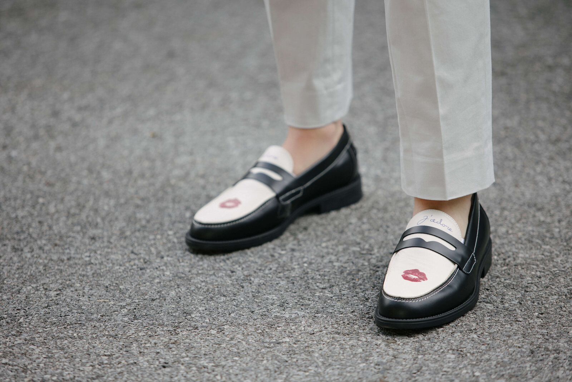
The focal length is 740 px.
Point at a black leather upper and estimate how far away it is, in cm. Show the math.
Position in the image: (287, 193)
Endpoints: (196, 238), (355, 154)
Span in the image = sqrt((355 - 196)^2 + (238 - 154)^2) = 180 px
True span ≈ 24.0 cm
Distance from the camera = focal length * true span / span in the image = 740 * 24.0 / 180 = 98.7 cm
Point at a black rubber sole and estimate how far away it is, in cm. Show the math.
Position in the image: (274, 233)
Endpoints: (193, 250), (360, 190)
Span in the image = sqrt((360 - 193)^2 + (250 - 190)^2) = 177 px
True span ≈ 24.3 cm
Distance from the camera = focal length * true span / span in the image = 740 * 24.3 / 177 = 101.6 cm
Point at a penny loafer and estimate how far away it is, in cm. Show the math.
Position in the image: (274, 198)
Endpoints: (185, 239), (357, 160)
Span in the image = sqrt((357 - 185)^2 + (239 - 160)^2) = 189 px
True span ≈ 25.0 cm
Distance from the camera = focal length * true span / span in the image = 740 * 25.0 / 189 = 97.9 cm
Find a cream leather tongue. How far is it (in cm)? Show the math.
Position in the image: (245, 192)
Endpoints: (200, 223), (291, 155)
Span in the image = sqrt((291 - 200)^2 + (223 - 155)^2) = 114 px
True span ≈ 14.8 cm
Distance from the camera = focal length * true span / span in the image = 740 * 14.8 / 114 = 96.1 cm
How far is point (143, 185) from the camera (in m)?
1.150
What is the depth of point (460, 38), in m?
0.764
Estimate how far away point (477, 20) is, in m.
0.765
